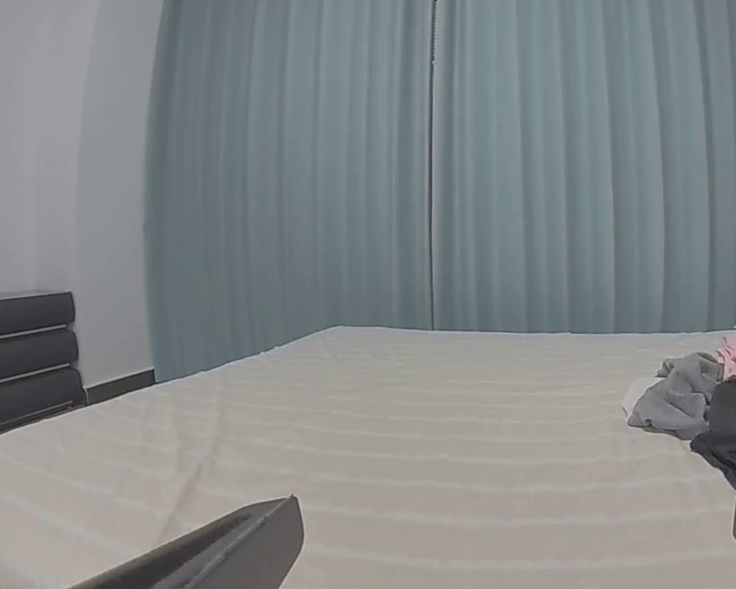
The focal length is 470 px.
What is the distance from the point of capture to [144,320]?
8.688 ft

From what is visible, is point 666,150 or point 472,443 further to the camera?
point 666,150

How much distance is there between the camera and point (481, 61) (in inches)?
72.98

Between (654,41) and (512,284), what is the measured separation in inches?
47.98

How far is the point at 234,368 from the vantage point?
4.073 feet

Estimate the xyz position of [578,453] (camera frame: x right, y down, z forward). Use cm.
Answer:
(28.3, 22.9, 59.8)

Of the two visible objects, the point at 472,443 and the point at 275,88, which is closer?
the point at 472,443

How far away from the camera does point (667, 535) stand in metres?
0.380

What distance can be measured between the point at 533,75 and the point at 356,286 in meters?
1.197

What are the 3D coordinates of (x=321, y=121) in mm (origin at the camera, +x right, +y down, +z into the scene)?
(-239, -786, 2163)

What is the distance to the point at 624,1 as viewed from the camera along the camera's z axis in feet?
5.209

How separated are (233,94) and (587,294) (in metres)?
1.972

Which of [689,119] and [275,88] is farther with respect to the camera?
[275,88]

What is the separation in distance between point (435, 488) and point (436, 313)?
1487 millimetres

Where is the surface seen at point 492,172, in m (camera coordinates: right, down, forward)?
(0.497, -0.508, 1.879)

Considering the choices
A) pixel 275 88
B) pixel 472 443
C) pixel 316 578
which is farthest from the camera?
pixel 275 88

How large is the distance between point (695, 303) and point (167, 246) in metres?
2.601

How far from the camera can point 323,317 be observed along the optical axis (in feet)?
7.329

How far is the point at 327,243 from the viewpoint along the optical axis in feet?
7.198

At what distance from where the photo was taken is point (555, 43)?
5.651 feet

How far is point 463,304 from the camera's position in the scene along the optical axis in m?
1.974

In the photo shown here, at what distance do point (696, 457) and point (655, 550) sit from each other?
233 mm

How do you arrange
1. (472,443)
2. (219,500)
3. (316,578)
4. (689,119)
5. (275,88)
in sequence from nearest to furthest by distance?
(316,578) → (219,500) → (472,443) → (689,119) → (275,88)
